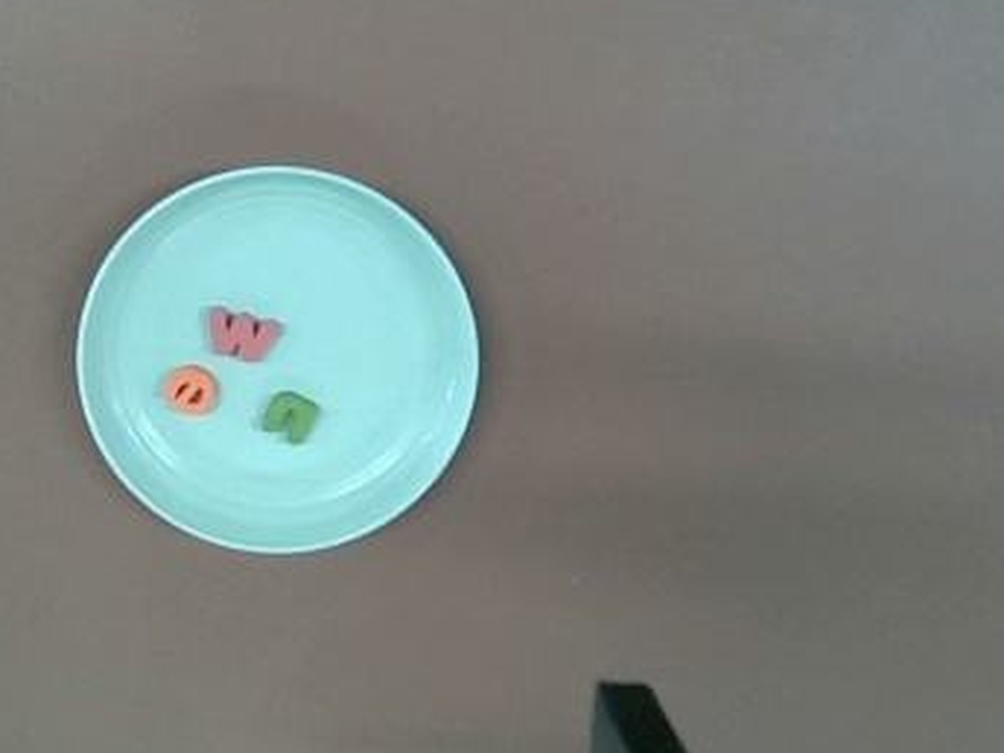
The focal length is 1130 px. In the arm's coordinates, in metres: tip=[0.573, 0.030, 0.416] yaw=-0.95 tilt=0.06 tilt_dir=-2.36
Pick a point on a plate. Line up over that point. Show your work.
Plate: pixel (316, 436)
Spot straight below the gripper: (307, 271)
Offset right in the image ≈ 0.002 m
Offset up in the image ≈ -0.088 m
Image right, in the arm's axes = (cos(yaw), sin(yaw)) = (cos(-0.95), sin(-0.95)) = (0.582, -0.813)
Image up, in the arm's axes = (-sin(yaw), cos(yaw)) = (0.813, 0.582)
Move = offset right * image right + offset up * image up = 0.002 * (0.582, -0.813) + (-0.088) * (0.813, 0.582) = (-0.070, -0.053) m
New position = tip + move = (0.573, 0.030) + (-0.070, -0.053) = (0.503, -0.023) m
Distance to move = sqrt((-0.070)^2 + (-0.053)^2) = 0.088 m
Lined up before moving (within 0.02 m)? 0.088 >= 0.02, so no
